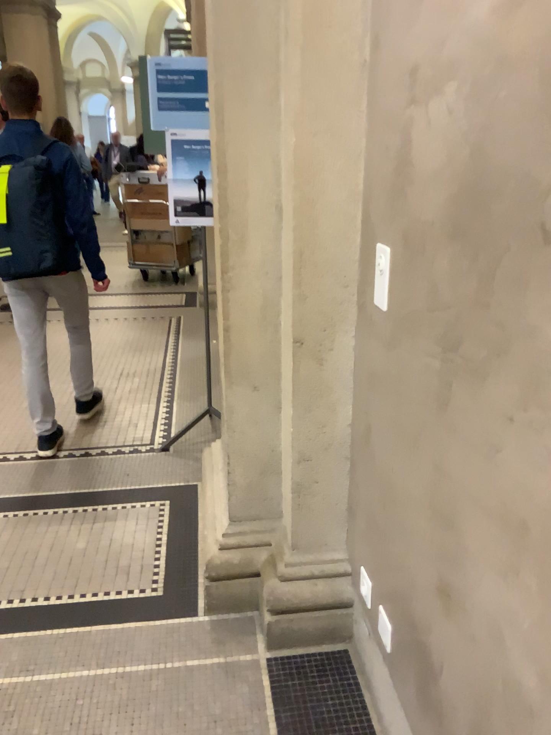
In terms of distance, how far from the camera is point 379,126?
1.35 metres

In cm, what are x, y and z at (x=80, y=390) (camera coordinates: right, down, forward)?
(-104, 13, 322)

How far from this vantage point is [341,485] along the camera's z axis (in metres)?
1.81

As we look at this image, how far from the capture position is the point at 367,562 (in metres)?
1.65

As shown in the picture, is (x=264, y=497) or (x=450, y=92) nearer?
(x=450, y=92)

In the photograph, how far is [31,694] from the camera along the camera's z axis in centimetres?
171

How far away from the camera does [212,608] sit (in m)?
2.00

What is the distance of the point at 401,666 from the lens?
55.0 inches

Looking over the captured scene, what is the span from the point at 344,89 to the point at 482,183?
68 cm

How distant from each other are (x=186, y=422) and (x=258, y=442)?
4.91 feet

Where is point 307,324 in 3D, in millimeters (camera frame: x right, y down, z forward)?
(81, -108, 1609)

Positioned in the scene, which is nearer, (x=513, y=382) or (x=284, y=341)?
(x=513, y=382)

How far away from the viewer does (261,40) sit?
5.02 feet

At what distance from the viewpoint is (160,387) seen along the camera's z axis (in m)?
3.83

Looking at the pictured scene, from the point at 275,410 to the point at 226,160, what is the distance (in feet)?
2.44

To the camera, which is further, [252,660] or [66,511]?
[66,511]

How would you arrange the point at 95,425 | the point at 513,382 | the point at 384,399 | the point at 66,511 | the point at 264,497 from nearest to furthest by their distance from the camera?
the point at 513,382 → the point at 384,399 → the point at 264,497 → the point at 66,511 → the point at 95,425

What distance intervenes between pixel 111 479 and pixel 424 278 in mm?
2074

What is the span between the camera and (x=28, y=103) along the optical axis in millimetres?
2713

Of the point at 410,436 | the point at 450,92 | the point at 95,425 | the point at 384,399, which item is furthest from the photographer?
the point at 95,425

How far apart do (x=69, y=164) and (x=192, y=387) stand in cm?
141

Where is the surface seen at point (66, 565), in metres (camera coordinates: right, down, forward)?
(-0.77, 0.73, 2.23)

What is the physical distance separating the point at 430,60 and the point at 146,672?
1727 mm
